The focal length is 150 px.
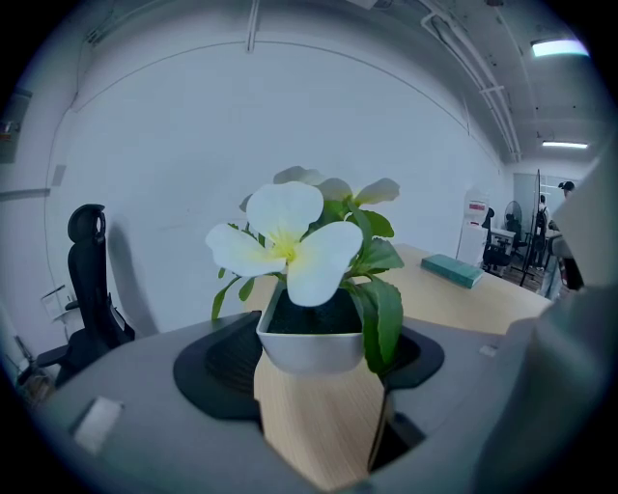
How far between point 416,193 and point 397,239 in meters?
0.388

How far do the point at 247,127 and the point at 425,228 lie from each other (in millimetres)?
1407

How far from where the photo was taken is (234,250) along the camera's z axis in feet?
0.252

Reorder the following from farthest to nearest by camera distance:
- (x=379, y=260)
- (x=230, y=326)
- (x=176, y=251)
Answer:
(x=176, y=251) > (x=379, y=260) > (x=230, y=326)

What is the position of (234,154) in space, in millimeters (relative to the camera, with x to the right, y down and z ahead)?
(-349, -422, 566)

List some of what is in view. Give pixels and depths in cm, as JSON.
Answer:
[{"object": "pot", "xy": [309, 340], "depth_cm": 6.6}]

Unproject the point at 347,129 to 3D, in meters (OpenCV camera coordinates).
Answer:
(0.207, -0.645, 0.668)

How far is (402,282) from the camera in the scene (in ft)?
1.509

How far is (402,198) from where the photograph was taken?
0.877 meters

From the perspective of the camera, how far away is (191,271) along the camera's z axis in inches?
25.21

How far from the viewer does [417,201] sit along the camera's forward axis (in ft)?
3.050

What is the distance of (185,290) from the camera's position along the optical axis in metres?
0.653

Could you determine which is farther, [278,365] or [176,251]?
[176,251]

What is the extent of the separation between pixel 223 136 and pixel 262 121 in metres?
0.197

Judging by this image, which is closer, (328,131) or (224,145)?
(224,145)

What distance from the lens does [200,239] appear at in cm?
61.9

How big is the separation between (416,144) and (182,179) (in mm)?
1491

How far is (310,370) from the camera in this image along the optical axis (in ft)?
0.238
